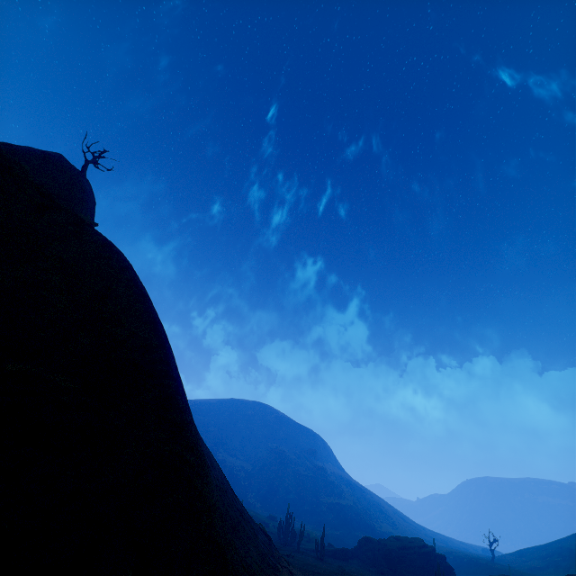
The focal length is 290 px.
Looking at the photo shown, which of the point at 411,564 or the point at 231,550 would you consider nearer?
the point at 231,550

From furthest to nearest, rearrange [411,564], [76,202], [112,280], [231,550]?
[411,564]
[76,202]
[112,280]
[231,550]

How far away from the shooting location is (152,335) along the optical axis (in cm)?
1117

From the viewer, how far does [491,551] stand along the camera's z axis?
226ft

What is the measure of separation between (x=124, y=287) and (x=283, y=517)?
86.0 meters

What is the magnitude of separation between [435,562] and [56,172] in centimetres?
6691

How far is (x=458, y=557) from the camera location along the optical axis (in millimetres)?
70938

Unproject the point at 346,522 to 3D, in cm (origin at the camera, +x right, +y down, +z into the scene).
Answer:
(1505, 6080, 7469)

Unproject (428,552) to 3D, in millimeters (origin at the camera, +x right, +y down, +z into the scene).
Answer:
(21626, 40557, 44219)

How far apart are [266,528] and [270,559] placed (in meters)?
52.3

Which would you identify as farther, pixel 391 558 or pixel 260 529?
pixel 391 558

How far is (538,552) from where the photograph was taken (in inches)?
2879

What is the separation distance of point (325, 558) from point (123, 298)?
51.9m

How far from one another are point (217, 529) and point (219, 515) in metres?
0.77

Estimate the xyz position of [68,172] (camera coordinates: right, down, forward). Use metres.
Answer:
(-15.15, -7.99, 19.91)

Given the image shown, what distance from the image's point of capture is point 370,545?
48188mm

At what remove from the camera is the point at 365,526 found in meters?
76.4

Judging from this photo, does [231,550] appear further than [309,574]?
No

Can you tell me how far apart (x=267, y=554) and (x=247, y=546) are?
579 cm

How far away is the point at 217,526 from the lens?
855 cm

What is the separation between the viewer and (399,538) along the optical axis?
48312 millimetres

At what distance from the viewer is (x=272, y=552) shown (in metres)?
22.3

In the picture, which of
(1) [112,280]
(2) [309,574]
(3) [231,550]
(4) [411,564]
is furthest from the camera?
(4) [411,564]
